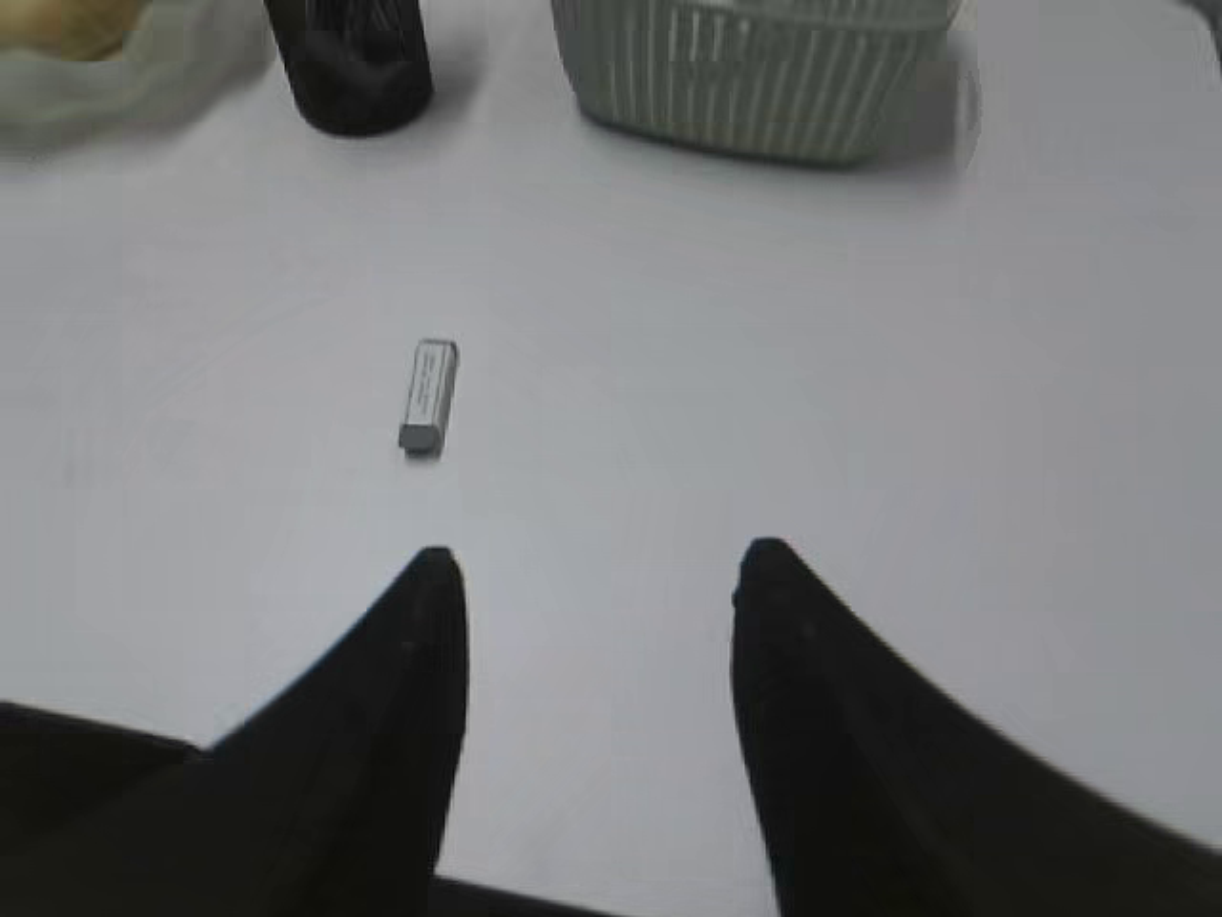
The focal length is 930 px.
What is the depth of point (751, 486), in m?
0.384
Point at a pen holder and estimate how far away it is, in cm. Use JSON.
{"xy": [352, 60], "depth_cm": 46.6}
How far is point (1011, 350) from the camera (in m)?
0.424
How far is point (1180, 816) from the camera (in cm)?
31.6
